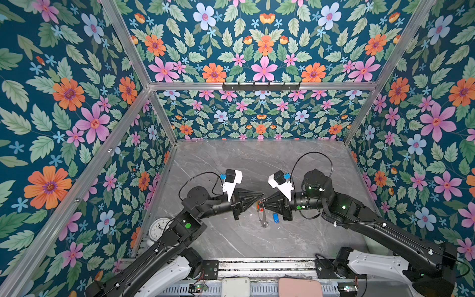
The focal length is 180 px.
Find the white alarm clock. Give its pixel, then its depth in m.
(159, 226), 0.836 m
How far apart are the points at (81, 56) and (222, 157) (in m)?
0.744
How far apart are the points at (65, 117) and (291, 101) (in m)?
0.956
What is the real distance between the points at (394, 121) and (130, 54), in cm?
125.9
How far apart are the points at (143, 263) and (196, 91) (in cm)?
82.3
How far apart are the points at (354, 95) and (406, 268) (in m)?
0.854
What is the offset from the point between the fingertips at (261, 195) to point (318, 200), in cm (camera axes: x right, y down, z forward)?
15.5, -0.1, -7.5
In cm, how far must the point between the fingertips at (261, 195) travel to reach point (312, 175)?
17.3
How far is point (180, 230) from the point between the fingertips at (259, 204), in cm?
25.0
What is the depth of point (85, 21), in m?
0.618
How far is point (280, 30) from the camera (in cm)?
76.5
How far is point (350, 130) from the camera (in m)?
1.185
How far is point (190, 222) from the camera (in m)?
0.520
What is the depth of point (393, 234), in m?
0.437
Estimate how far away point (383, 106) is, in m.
0.936
